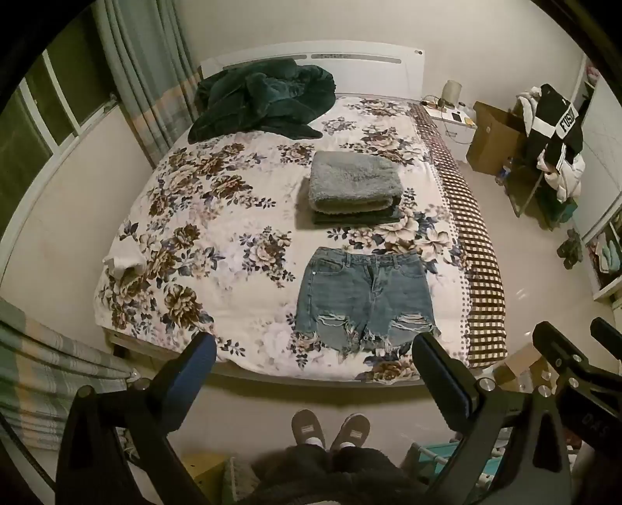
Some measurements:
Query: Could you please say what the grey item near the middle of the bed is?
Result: It is a folded, fuzzy grey piece of fabric.
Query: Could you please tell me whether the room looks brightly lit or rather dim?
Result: Rather dim
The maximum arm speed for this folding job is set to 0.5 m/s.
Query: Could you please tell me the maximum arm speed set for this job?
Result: 0.5 m/s
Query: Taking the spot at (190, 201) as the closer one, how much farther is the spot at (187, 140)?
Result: approximately 307 mm
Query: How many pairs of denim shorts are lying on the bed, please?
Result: One pair
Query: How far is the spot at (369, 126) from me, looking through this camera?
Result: approximately 1285 mm
